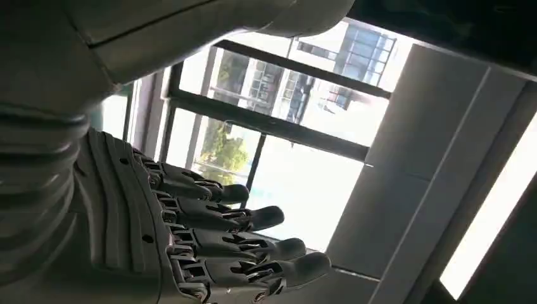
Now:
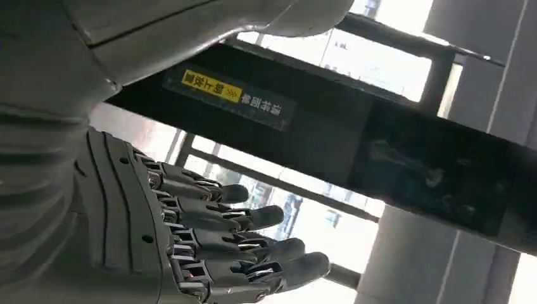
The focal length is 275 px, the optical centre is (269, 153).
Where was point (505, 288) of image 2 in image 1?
[507, 151]
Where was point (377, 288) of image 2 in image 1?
[385, 157]
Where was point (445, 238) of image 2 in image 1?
[459, 108]
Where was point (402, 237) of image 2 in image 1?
[415, 109]
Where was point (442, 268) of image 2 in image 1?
[450, 137]
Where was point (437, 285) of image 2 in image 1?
[443, 152]
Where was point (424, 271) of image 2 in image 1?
[432, 140]
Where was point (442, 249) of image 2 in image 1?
[454, 119]
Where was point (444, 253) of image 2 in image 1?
[455, 123]
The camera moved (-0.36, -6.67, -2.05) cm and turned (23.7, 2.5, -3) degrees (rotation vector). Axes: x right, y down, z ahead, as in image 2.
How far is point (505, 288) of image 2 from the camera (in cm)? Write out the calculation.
Match in image 1: (507, 151)
Lens distortion: small
With the camera's turn undone = (507, 151) rotated by (-23.7, -2.5, 3) degrees = (505, 283)
Shift in y = 283 - 288 = -5 px, too small to triangulate
Estimated depth ≈ 238.9 cm
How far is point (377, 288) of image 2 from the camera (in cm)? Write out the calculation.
Match in image 1: (385, 157)
Lens distortion: small
With the camera's turn undone = (385, 157) rotated by (-23.7, -2.5, 3) degrees = (378, 284)
Shift in y = 284 - 288 = -4 px, too small to triangulate
Estimated depth ≈ 269.9 cm
